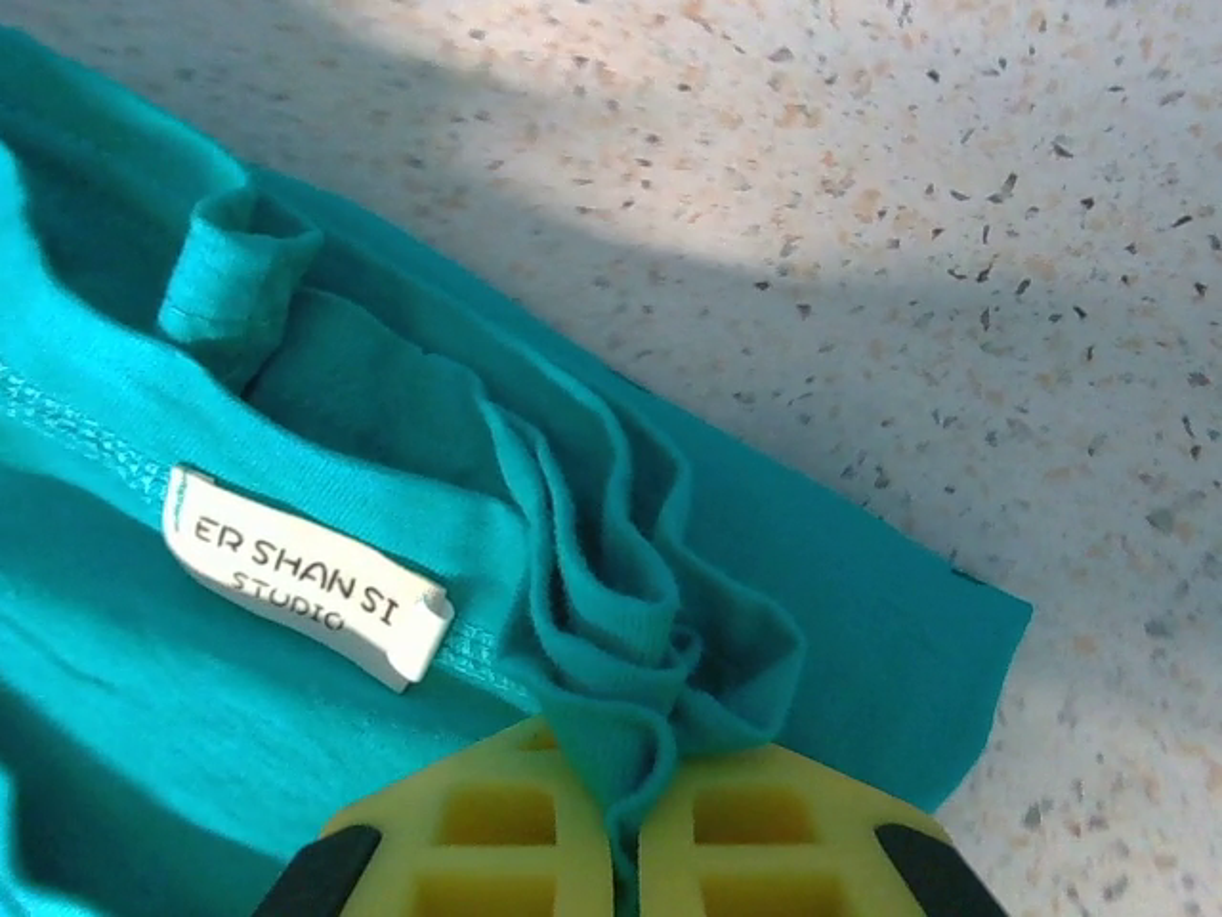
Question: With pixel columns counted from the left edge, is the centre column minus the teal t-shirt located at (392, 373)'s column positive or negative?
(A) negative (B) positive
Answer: (B)

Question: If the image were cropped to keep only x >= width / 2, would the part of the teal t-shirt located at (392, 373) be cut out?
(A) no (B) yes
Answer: (B)

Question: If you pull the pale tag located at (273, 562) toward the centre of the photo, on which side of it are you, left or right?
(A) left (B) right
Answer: (B)

